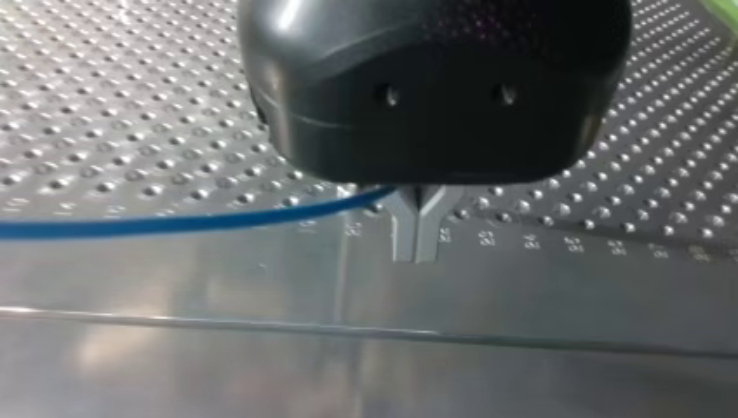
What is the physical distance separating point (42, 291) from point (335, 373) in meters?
0.11

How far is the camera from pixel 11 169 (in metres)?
0.23

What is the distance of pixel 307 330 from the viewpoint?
0.19m

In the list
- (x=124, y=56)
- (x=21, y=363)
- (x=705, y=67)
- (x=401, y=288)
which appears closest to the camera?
(x=21, y=363)

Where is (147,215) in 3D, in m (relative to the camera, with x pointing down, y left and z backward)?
(-0.004, 0.096, -0.223)

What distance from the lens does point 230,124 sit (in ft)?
0.93

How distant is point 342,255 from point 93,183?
0.380ft

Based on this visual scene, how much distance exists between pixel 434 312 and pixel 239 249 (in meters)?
0.08

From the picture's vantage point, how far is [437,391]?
176 millimetres

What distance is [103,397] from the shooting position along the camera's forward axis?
0.529ft

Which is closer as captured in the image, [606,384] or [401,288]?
[606,384]

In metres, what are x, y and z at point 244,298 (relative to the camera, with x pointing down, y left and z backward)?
(0.027, 0.048, -0.196)

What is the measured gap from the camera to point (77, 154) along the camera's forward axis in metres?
0.25

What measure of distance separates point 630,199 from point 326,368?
183mm

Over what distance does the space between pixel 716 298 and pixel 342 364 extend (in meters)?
0.16

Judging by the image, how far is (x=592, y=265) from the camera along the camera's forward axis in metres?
0.23

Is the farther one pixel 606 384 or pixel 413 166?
pixel 606 384

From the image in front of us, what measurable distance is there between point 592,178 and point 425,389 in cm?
16.4

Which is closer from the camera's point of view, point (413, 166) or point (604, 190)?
point (413, 166)

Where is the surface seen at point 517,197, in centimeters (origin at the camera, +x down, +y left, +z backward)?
(-1.4, -7.0, -26.0)

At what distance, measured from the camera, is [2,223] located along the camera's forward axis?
0.680 ft

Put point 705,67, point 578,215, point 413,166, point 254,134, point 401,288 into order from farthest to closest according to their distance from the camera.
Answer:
point 705,67 > point 254,134 > point 578,215 > point 401,288 > point 413,166

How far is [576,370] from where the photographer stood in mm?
188
